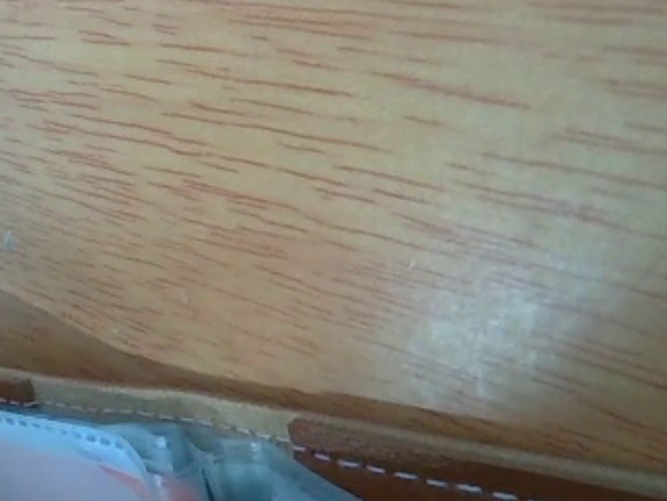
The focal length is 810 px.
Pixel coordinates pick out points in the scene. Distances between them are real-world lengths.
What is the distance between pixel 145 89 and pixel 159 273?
0.02m

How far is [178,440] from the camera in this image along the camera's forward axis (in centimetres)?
8.6

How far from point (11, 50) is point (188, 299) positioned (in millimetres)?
38

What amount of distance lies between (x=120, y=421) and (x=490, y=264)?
4.9cm

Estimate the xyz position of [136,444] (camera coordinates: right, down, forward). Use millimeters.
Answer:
(-21, 21, 85)

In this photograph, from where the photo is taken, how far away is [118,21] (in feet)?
0.27

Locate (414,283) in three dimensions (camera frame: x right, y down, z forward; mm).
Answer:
(7, 3, 69)

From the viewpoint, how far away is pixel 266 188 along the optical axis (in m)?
0.08

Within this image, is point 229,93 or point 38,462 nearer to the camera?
point 229,93

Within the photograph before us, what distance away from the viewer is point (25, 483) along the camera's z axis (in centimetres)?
10.1

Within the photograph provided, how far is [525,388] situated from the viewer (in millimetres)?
65

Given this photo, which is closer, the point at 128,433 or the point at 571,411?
the point at 571,411

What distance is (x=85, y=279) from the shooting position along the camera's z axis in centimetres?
9.8

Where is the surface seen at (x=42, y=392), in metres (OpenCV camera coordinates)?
(-0.039, 0.019, 0.104)

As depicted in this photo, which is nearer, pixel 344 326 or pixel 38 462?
pixel 344 326

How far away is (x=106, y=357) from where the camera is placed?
0.10 meters

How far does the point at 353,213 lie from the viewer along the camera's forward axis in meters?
0.07

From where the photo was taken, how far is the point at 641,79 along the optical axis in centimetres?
5.5
